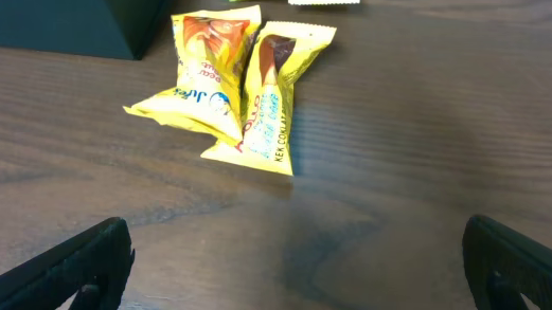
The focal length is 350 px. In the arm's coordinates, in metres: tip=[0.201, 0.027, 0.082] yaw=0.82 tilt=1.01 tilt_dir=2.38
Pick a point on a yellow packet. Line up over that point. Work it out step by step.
Yellow packet: at (290, 41)
Going straight down, the gripper lands at: (286, 289)
Error right in the image ≈ -0.001 m
Error up in the image ≈ 0.140 m
Image right, in the arm's axes = (cos(yaw), sin(yaw)) = (cos(0.82), sin(0.82)) = (0.682, 0.731)
Image up, in the arm's axes = (-sin(yaw), cos(yaw)) = (-0.731, 0.682)
Move = error right × image right + error up × image up = -0.001 × (0.682, 0.731) + 0.140 × (-0.731, 0.682) = (-0.103, 0.095) m
New position = tip + move = (0.201, 0.027) + (-0.103, 0.095) = (0.098, 0.122) m
Distance to move = √((-0.103)² + 0.095²) = 0.140 m
Lined up already (within 0.02 m)? 0.140 ≥ 0.02, so no
